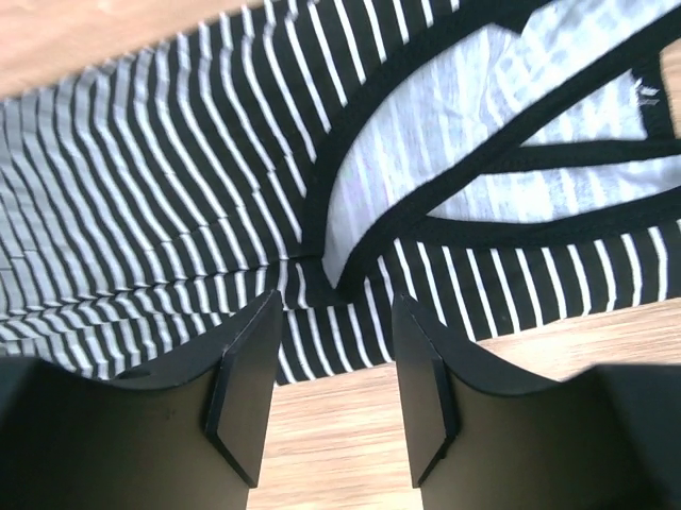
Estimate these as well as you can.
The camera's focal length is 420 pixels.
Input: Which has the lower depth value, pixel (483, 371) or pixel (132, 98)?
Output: pixel (483, 371)
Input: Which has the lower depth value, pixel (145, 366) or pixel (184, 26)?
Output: pixel (145, 366)
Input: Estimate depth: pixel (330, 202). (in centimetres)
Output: 19.5
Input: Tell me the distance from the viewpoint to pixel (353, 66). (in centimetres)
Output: 18.3
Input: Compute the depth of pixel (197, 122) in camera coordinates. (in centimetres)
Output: 19.8
